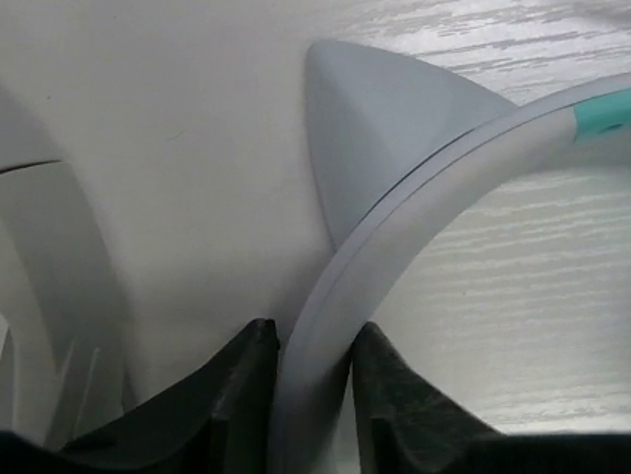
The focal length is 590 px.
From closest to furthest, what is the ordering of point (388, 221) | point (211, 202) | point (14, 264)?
point (14, 264) < point (388, 221) < point (211, 202)

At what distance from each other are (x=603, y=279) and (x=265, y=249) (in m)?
0.085

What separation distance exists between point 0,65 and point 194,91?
50mm

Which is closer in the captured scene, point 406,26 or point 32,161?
point 32,161

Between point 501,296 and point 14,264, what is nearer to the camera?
point 14,264

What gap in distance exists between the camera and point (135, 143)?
15.2 cm

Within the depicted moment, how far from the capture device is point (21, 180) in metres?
0.115

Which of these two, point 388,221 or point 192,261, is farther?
point 192,261

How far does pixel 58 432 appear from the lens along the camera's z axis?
0.359ft

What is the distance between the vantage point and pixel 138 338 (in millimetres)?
155

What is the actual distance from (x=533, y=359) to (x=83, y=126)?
0.421 ft

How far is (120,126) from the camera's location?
15.2 centimetres

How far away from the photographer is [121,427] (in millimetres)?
82

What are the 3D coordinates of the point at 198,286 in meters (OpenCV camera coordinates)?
(-0.030, 0.013, 0.153)

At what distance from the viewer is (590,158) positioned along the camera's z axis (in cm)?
14.2

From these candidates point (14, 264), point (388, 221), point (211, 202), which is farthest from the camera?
point (211, 202)

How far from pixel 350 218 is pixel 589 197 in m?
0.059

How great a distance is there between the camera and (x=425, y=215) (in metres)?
0.128

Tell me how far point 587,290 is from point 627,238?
1.6cm

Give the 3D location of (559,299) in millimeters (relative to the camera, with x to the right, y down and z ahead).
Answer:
(61, 16, 146)

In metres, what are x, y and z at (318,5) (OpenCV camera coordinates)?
(0.001, -0.056, 0.145)

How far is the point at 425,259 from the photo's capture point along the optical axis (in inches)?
5.81

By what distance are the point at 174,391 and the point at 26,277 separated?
0.035 m
